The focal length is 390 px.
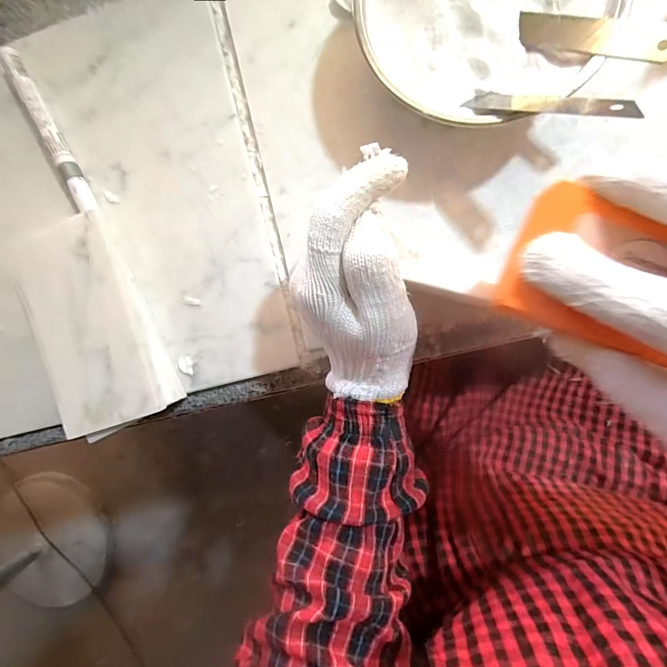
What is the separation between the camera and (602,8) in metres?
0.220

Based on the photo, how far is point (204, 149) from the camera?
291 millimetres

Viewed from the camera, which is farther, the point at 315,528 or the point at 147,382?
the point at 147,382

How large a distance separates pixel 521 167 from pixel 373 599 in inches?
11.24

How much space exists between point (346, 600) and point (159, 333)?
0.218 metres

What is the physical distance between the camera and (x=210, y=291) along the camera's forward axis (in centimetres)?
29.5

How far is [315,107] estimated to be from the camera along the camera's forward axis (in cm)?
28.0

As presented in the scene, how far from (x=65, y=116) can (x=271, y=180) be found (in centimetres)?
17.0

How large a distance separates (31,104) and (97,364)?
0.205 m

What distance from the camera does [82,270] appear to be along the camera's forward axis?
27.4 centimetres

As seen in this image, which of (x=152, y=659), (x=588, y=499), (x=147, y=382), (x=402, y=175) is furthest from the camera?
(x=152, y=659)

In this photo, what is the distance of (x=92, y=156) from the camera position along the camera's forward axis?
29.7cm

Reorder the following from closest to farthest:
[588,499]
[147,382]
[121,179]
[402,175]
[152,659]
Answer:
[402,175] < [147,382] < [121,179] < [588,499] < [152,659]

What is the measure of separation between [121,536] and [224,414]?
1.612 feet

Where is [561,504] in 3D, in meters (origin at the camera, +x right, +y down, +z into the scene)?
(0.182, 0.137, 0.315)

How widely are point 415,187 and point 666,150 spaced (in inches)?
6.50

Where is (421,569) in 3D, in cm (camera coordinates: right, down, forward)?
(7.3, 19.4, 32.3)

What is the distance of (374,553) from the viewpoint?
22.8 centimetres

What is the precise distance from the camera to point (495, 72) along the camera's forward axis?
0.752 ft

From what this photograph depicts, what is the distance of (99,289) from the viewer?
0.902ft

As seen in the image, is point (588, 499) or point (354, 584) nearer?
point (354, 584)

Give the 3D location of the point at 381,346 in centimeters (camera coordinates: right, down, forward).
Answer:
(2.6, 0.7, 21.2)
